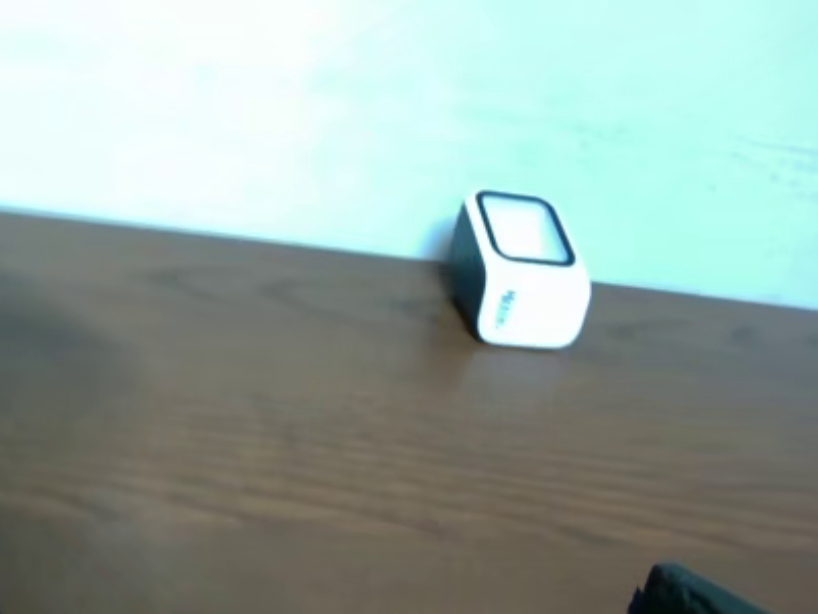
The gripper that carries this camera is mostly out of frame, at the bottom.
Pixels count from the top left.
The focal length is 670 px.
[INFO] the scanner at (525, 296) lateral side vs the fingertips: right
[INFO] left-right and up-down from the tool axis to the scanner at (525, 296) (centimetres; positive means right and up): 15.9, -9.8
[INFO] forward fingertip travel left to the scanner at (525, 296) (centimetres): 39.7
